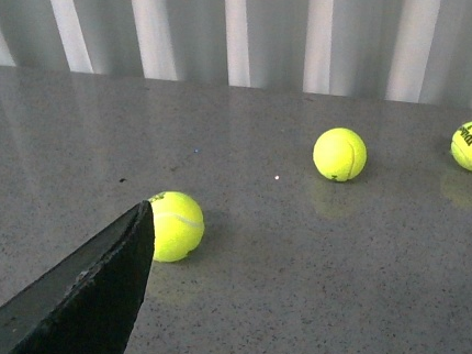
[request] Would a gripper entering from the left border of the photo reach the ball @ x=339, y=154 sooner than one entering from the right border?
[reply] no
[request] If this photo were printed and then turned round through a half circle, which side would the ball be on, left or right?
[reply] left
